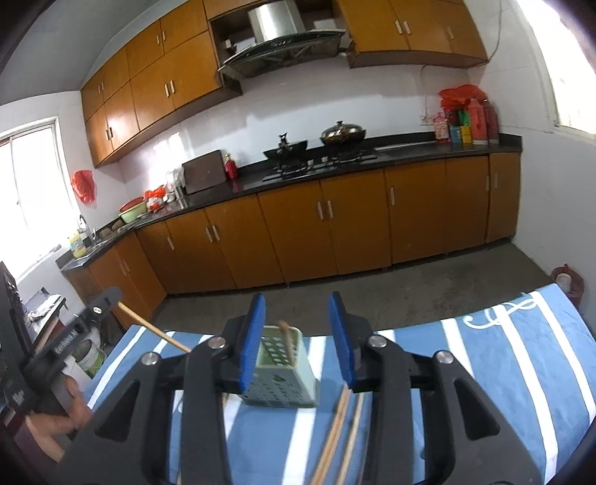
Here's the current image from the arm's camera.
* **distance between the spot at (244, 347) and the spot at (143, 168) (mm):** 2563
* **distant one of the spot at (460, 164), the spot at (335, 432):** spot at (460, 164)
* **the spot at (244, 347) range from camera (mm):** 83
